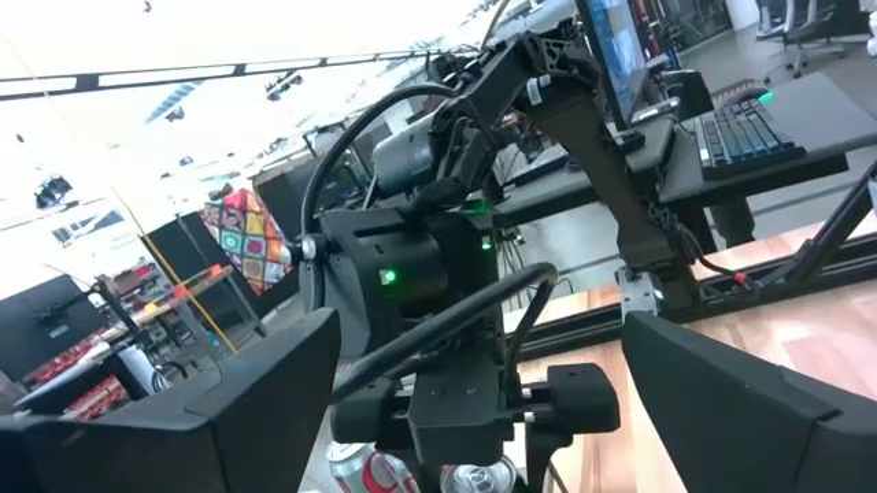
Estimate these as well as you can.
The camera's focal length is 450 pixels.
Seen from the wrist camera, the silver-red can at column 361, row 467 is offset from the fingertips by 3 inches left.
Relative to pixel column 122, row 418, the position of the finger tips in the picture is higher.
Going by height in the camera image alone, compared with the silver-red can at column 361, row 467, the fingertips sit higher.
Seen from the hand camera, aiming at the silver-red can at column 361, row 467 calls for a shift down.
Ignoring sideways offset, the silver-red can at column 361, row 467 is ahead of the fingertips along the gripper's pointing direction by 9 inches.
